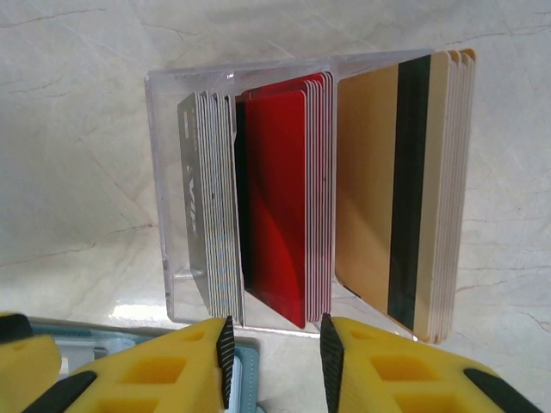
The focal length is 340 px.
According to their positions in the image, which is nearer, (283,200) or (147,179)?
(283,200)

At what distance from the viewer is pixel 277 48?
16.4 cm

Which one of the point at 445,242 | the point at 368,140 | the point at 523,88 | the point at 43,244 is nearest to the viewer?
the point at 445,242

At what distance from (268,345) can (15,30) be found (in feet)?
0.699

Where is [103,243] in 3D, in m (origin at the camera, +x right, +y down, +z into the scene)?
(-0.094, 0.020, 0.189)

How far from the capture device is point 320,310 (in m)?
0.125

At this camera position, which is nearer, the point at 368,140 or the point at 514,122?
the point at 368,140

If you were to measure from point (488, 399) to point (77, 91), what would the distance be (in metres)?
0.201

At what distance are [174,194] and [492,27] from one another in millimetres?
175

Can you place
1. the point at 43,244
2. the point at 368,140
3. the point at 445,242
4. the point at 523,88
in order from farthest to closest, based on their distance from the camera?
the point at 43,244 > the point at 523,88 > the point at 368,140 > the point at 445,242

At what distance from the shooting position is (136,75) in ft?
0.556

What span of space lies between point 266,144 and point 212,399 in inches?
3.41

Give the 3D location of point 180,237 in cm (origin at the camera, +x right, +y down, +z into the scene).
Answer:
(-5.0, 1.6, 18.6)

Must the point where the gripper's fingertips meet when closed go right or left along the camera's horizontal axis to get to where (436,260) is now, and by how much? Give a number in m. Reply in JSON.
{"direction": "right", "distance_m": 0.048}

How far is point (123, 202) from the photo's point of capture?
0.184 m

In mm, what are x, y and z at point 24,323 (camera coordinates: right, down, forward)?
(-117, 55, 159)

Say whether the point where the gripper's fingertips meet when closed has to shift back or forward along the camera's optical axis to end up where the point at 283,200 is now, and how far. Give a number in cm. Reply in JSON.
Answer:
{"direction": "forward", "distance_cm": 3.1}

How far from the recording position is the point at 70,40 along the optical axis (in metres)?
0.168

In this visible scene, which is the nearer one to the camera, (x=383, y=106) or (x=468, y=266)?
(x=383, y=106)

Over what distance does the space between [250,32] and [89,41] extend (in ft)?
0.267

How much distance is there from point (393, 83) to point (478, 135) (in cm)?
8.8

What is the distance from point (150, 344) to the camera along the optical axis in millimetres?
74

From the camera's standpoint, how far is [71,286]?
0.643 ft

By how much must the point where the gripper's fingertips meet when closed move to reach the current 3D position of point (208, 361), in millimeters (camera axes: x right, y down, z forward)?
(-14, -4, -26)

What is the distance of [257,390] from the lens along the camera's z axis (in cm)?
20.2

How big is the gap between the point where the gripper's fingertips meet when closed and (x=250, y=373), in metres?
0.119

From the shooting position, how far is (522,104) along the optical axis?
0.163 metres
